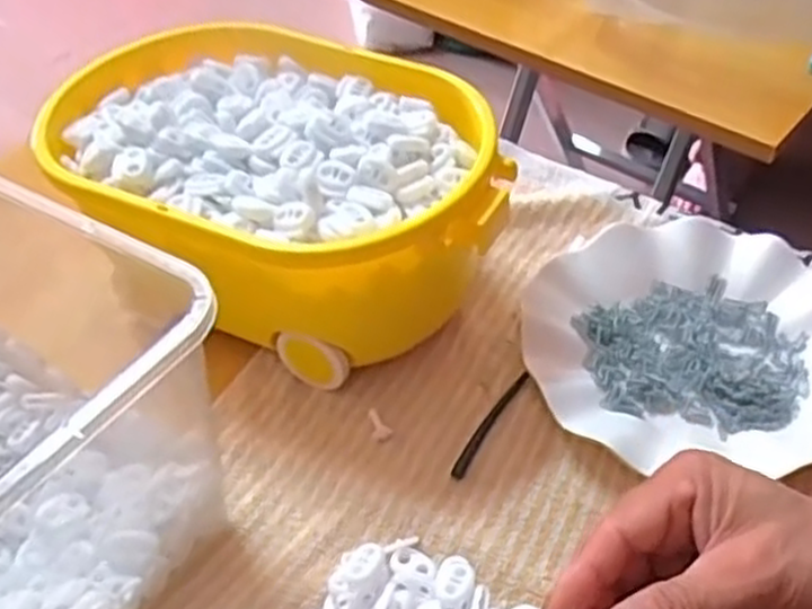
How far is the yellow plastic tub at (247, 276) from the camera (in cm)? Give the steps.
Opposite edges: (113, 50), (440, 328)
True span ≈ 23.7 cm
Span in pixels = √((440 − 113)² + (328 − 50)²) = 429 px
Focal length ≈ 850 px
Distance from the camera = focal length × true span ÷ span in pixels = 850 × 23.7 ÷ 429 = 47.0 cm
